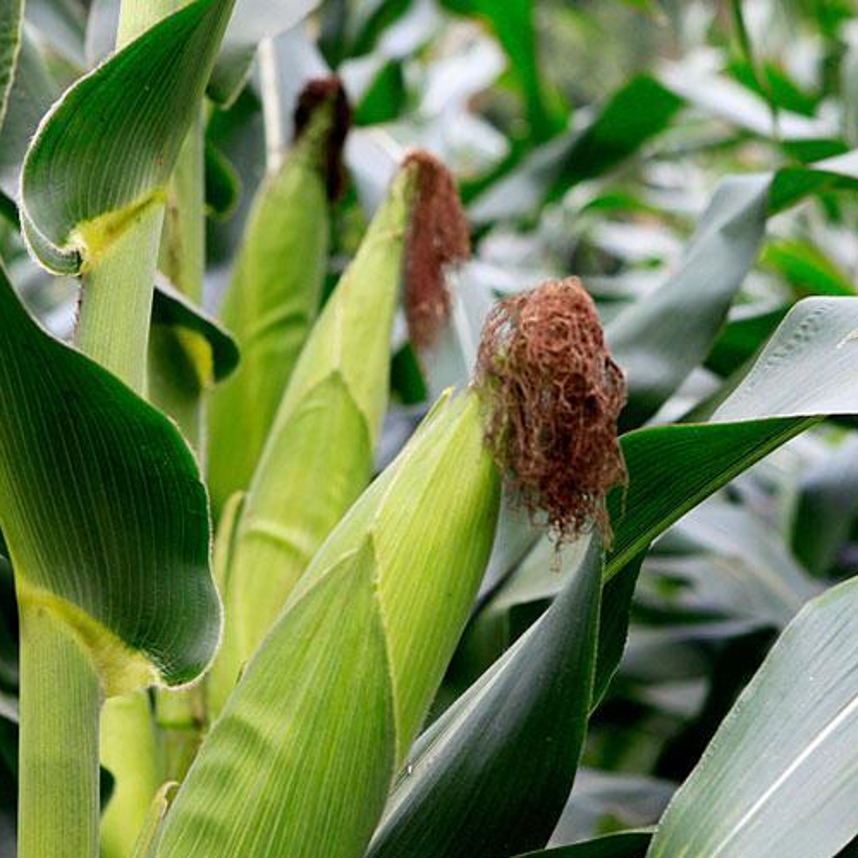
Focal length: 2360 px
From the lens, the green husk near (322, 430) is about 83.4 cm away.
